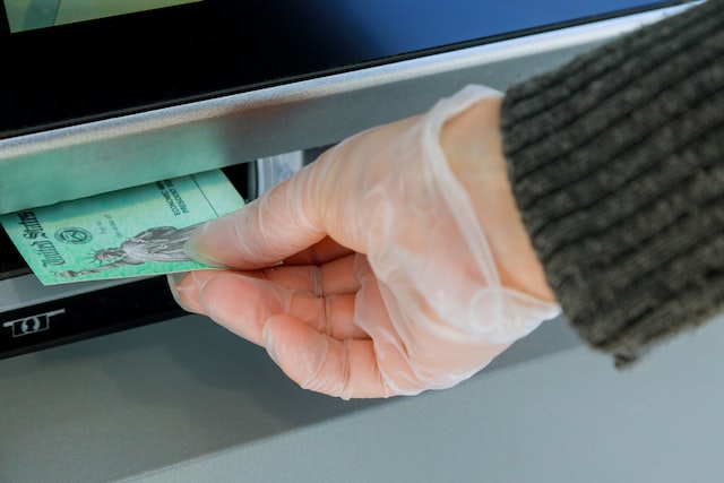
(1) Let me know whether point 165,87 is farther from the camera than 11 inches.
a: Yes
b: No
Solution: a
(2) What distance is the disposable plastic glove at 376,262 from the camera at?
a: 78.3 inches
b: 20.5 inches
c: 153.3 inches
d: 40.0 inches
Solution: b
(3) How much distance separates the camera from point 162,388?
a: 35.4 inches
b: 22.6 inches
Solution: b
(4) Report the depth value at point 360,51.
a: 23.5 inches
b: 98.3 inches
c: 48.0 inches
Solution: a
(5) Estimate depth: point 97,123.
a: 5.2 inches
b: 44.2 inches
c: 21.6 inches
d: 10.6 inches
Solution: c
